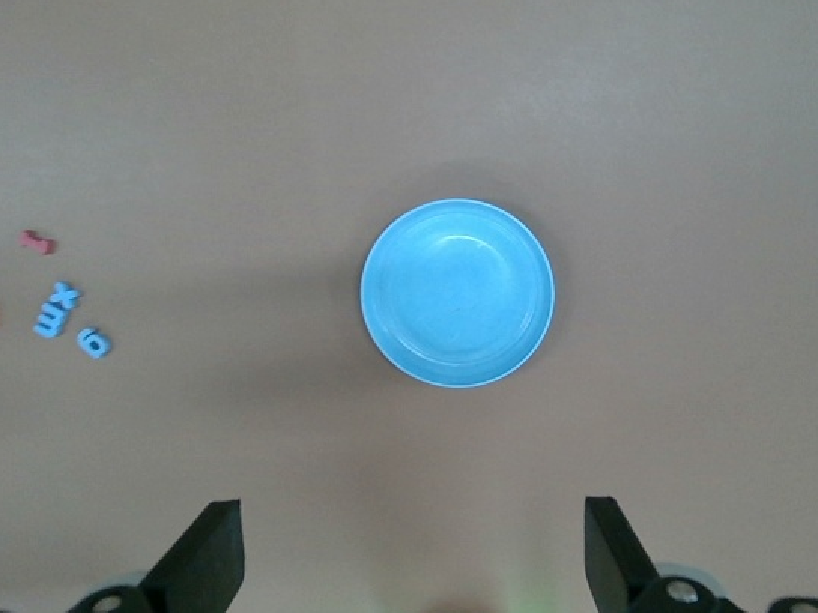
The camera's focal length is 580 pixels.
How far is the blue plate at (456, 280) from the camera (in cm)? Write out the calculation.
True size ≈ 19.7 cm
Opposite edges: (361, 293), (554, 293)
Size in pixels = 554 − 361 = 193 px
Depth = focal length × true size ÷ size in pixels = 580 × 19.7 ÷ 193 = 59.2 cm
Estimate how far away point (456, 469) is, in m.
0.664
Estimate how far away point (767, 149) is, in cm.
57.4
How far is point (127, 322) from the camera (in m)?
0.640
